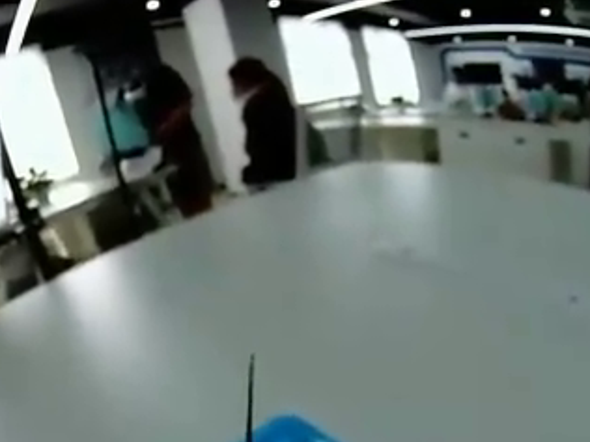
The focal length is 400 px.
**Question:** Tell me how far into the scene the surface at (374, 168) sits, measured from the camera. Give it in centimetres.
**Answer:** 104.0 centimetres

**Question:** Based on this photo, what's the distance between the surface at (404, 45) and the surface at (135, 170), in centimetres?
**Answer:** 522.1 centimetres

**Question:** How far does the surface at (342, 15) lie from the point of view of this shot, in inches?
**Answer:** 195.7 inches

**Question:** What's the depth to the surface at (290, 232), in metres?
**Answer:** 0.594 metres

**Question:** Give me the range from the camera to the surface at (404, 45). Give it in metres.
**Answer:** 5.744 metres

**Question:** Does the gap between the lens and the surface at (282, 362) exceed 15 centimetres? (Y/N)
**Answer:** Y

